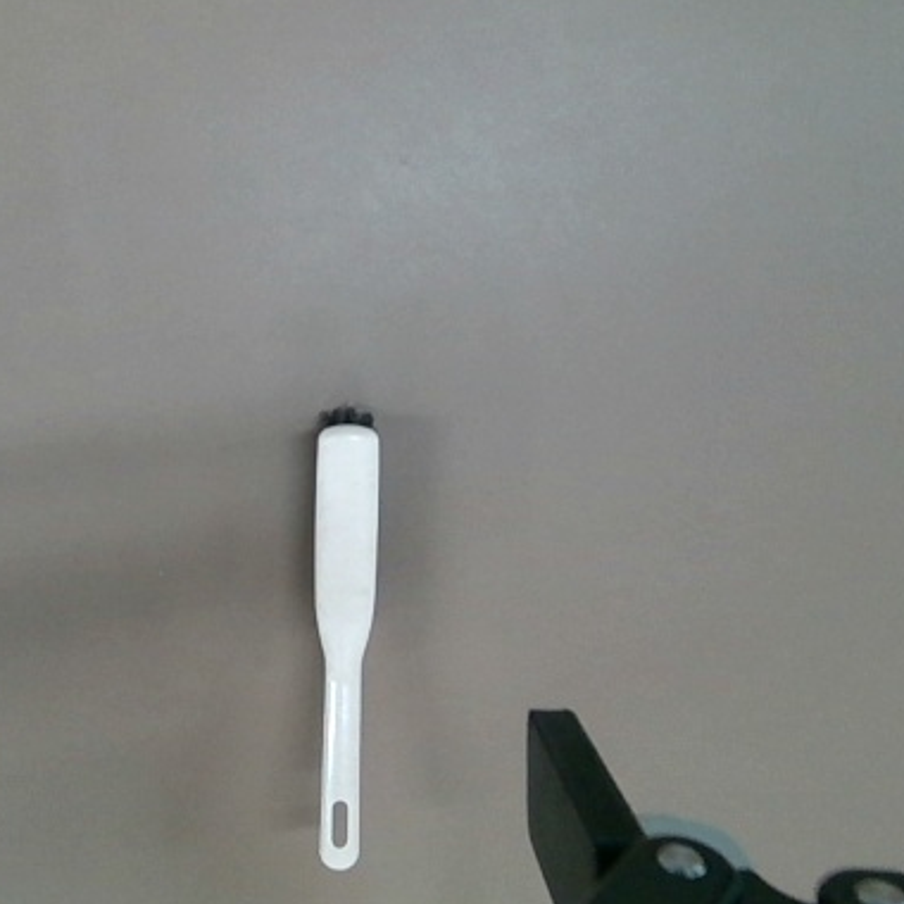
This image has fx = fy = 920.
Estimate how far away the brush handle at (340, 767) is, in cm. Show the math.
Physical span: about 13.2 cm
Opposite edges: (338, 869), (342, 674)
Span in the image = sqrt((342 - 338)^2 + (869 - 674)^2) = 195 px
Distance from the camera = focal length * physical span / span in the image = 920 * 13.2 / 195 = 62.3 cm
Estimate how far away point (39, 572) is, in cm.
64.5
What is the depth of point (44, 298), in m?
0.616
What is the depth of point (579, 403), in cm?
62.6
